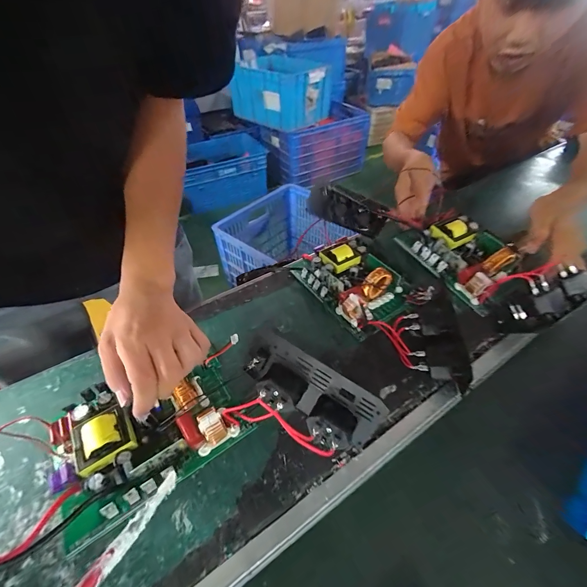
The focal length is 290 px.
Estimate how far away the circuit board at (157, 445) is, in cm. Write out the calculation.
Endpoints: (66, 555), (254, 425)
Actual size ≈ 22.2 cm
Size in pixels = √((254 − 66)² + (555 − 425)²) = 229 px
Depth = focal length × actual size / size in pixels = 290 × 22.2 / 229 = 28.1 cm
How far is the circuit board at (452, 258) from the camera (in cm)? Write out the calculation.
Endpoints: (397, 235), (489, 312)
Actual size ≈ 17.4 cm
Size in pixels = √((489 − 397)² + (312 − 235)²) = 120 px
Depth = focal length × actual size / size in pixels = 290 × 17.4 / 120 = 42.0 cm
